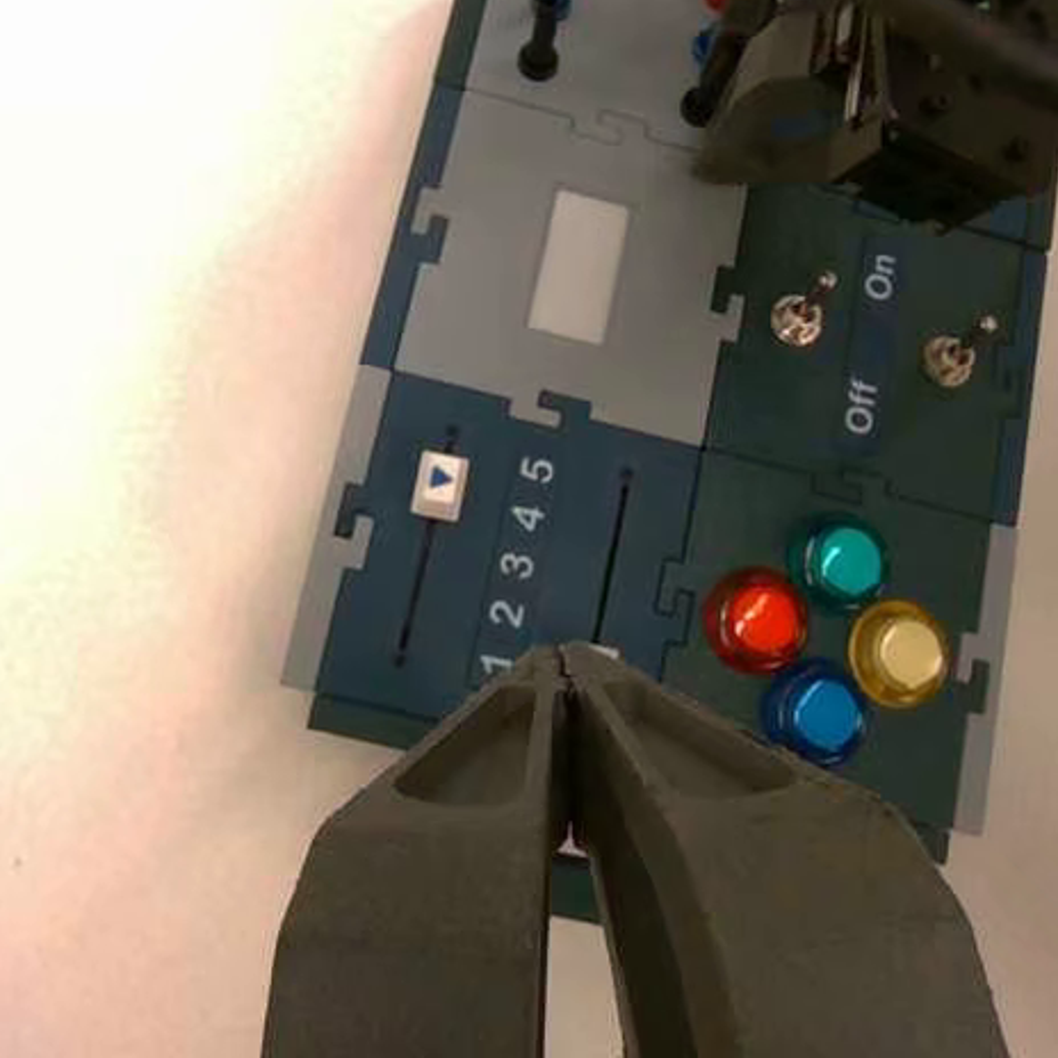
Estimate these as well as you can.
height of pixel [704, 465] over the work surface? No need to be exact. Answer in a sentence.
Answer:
Its height is 87 millimeters.
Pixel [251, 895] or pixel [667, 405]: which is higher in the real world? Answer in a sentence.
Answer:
Pixel [667, 405] is higher.
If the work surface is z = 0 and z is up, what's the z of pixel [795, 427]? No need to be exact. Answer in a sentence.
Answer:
Its height is 87 millimeters.
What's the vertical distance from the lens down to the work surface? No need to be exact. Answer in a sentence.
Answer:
The camera is at 384 millimeters.
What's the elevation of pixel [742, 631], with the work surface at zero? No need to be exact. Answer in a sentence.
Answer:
Its height is 96 millimeters.
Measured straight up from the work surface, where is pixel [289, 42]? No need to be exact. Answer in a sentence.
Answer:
Its height is 0 millimeters.
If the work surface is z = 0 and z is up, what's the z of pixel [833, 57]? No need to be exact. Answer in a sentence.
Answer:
Its height is 180 millimeters.
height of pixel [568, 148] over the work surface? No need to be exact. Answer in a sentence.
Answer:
It's 88 millimeters up.
